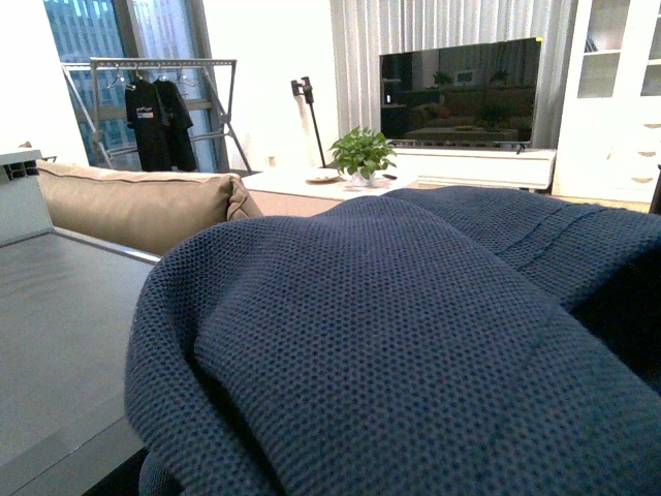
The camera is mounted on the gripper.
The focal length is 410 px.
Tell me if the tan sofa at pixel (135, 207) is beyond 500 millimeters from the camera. Yes
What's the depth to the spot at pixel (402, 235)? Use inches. 2.8 inches
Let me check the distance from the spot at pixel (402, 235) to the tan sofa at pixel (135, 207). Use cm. 79.6 centimeters
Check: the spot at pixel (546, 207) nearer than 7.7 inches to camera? Yes
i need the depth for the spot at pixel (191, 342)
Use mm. 67 millimeters
